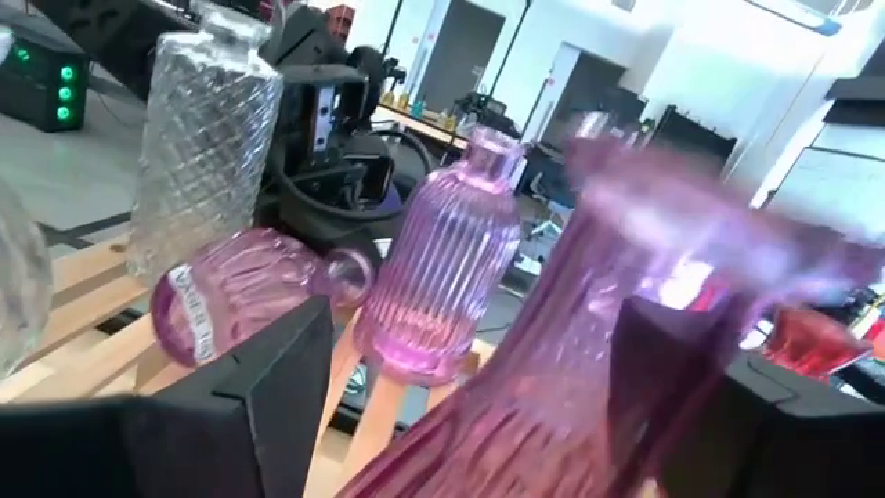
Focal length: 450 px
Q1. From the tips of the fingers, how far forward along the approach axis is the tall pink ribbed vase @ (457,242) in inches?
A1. 4.0 inches

